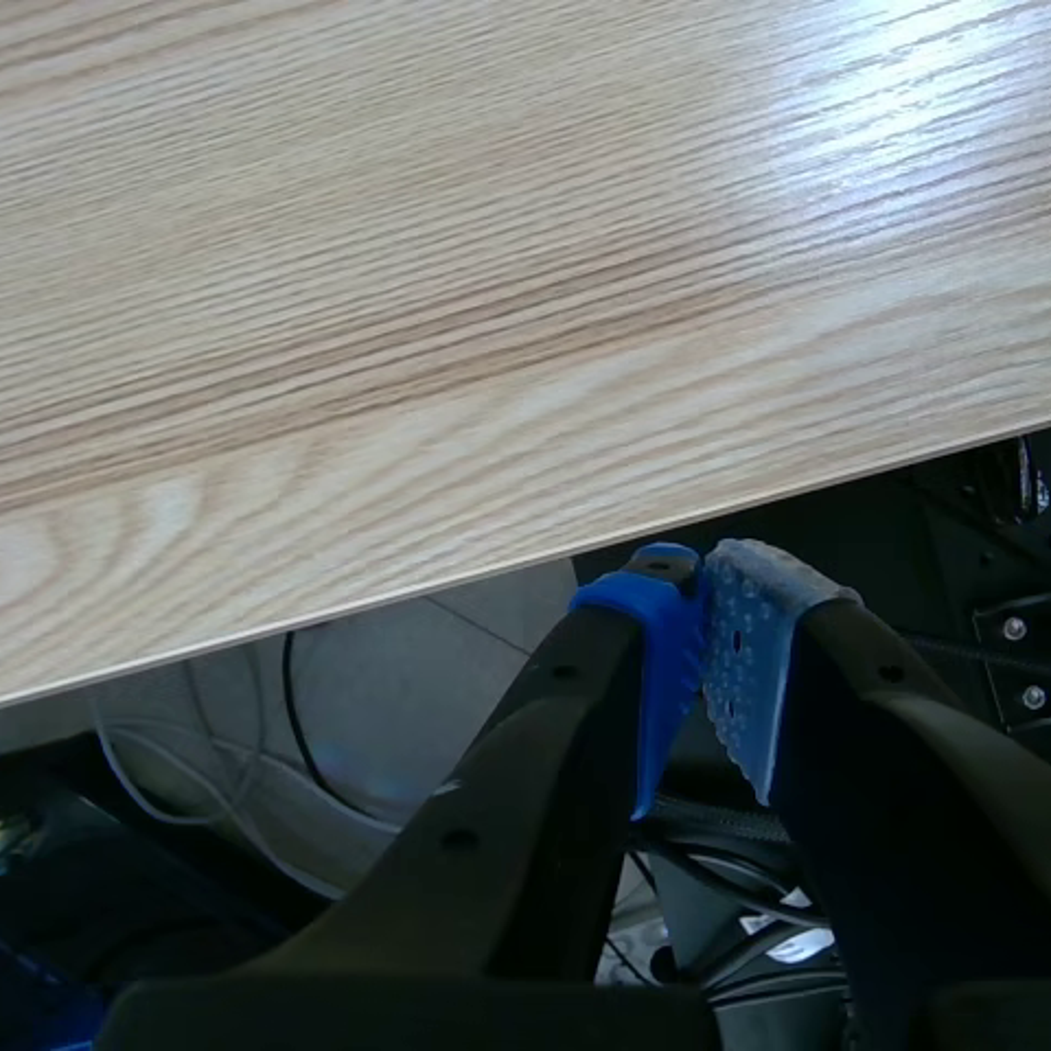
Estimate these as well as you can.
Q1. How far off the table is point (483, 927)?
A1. approx. 4 in

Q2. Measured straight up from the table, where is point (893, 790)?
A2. approx. 3 in

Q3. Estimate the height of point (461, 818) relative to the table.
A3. approx. 4 in

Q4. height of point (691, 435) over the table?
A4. approx. 0 in

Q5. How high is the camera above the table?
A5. approx. 6 in

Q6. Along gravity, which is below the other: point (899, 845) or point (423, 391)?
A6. point (423, 391)

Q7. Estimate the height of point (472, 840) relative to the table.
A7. approx. 4 in

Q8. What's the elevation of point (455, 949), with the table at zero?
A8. approx. 4 in

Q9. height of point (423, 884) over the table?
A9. approx. 4 in

